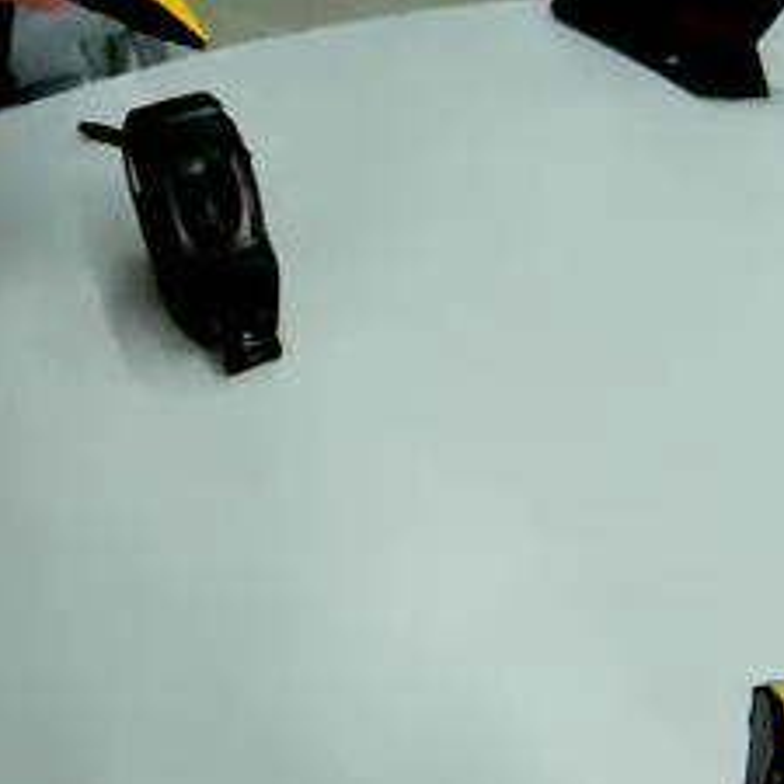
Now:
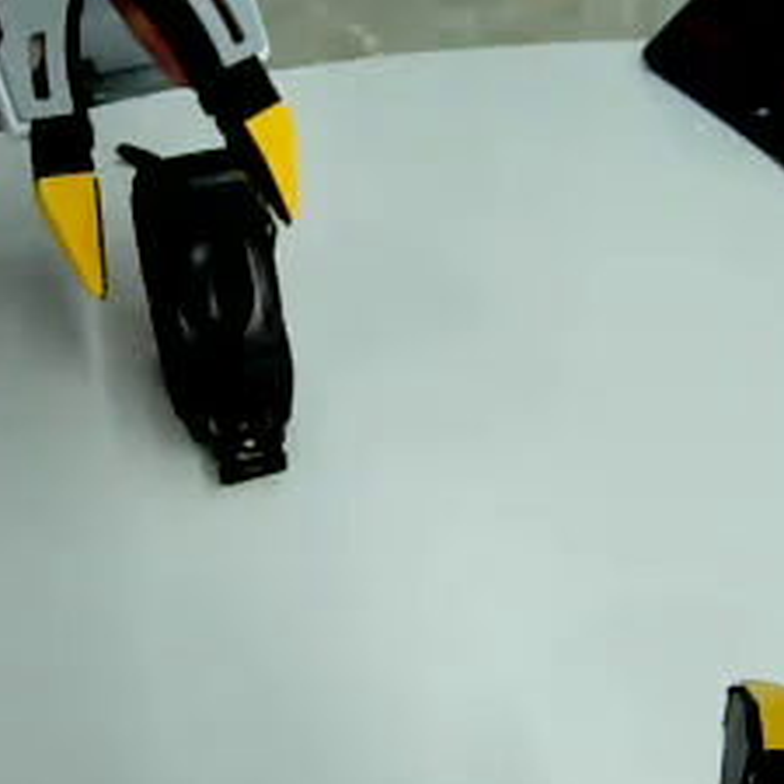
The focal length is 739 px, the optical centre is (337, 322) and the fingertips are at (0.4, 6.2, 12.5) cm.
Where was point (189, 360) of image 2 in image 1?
[187, 270]
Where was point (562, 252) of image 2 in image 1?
[494, 175]
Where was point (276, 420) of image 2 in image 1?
[268, 316]
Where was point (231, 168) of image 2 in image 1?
[205, 106]
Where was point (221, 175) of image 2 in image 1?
[196, 112]
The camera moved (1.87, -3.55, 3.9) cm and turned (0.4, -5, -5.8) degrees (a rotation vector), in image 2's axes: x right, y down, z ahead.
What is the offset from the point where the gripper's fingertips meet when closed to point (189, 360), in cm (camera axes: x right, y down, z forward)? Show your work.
Same point in image 1: (187, 270)
Lens distortion: small
With the camera's turn undone = (187, 270) rotated by (-0.4, 5, 5.8) degrees = (259, 264)
Disparity in y = 264 − 360 = -96 px
Pixels from centre = 264 − 322 = -58 px
Depth = (focal length × move down − pixels from centre × move ahead) ÷ disparity = (739 × (-3.55) − (-58) × 3.9) ÷ (-96) = (-2623.45 − (-226.2)) ÷ (-96) = -2397.25 ÷ (-96) = 25.0 cm
Right of the camera = (x − centre x) × depth ÷ focal length = (189 − 337) × 25.0 ÷ 739 = -5.0 cm
Down from the camera = (y − centre y) × depth ÷ focal length = (360 − 322) × 25.0 ÷ 739 = 1.3 cm
From the fingertips = (right, down, depth) − fingertips = (-5.0, 1.3, 25.0) − (0.4, 6.2, 12.5) = (-5.4, -4.9, 12.5) cm
If I closed now, would that point be between the fingertips? no
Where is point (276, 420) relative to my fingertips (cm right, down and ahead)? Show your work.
Same point in image 1: (268, 316)
Lens distortion: small
With the camera's turn undone = (268, 316) rotated by (-0.4, 5, 5.8) degrees = (333, 318)
Disparity in y = 318 − 420 = -102 px
Pixels from centre = 318 − 322 = -4 px
Depth = (focal length × move down − pixels from centre × move ahead) ÷ disparity = (739 × (-3.55) − (-4) × 3.9) ÷ (-102) = (-2623.45 − (-15.6)) ÷ (-102) = -2607.85 ÷ (-102) = 25.6 cm
Right of the camera = (x − centre x) × depth ÷ focal length = (276 − 337) × 25.6 ÷ 739 = -2.1 cm
Down from the camera = (y − centre y) × depth ÷ focal length = (420 − 322) × 25.6 ÷ 739 = 3.4 cm
From the fingertips = (right, down, depth) − fingertips = (-2.1, 3.4, 25.6) − (0.4, 6.2, 12.5) = (-2.5, -2.8, 13.1) cm
If I closed now, would that point be between the fingertips? no
